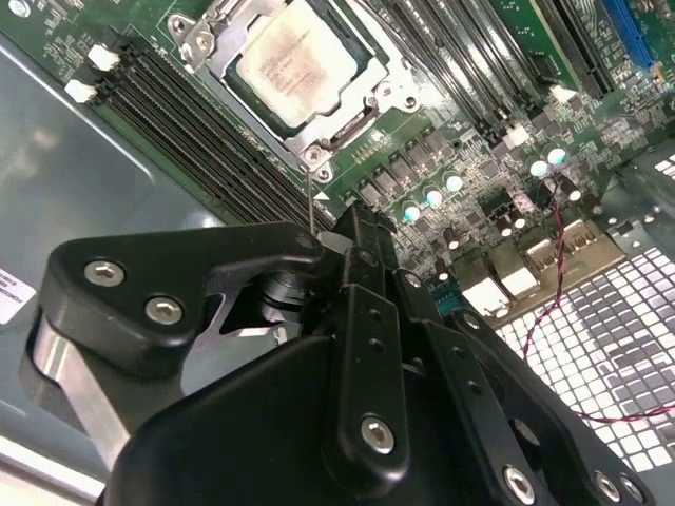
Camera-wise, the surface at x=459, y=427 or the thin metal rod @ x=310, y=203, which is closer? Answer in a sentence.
Of the surface at x=459, y=427 and the thin metal rod @ x=310, y=203, the one in front from the camera's view is the surface at x=459, y=427.
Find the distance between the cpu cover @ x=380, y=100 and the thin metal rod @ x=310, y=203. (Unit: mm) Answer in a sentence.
Taking depth into account, the cpu cover @ x=380, y=100 and the thin metal rod @ x=310, y=203 are 64 millimetres apart.
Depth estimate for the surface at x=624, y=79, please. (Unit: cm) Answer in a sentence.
The surface at x=624, y=79 is at a depth of 18.6 centimetres.
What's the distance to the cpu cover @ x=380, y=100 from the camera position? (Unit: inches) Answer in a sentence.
The cpu cover @ x=380, y=100 appears at a camera distance of 7.5 inches.
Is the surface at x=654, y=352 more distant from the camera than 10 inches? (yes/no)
no
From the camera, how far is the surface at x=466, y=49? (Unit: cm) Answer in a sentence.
In this image, the depth of the surface at x=466, y=49 is roughly 18.1 centimetres.
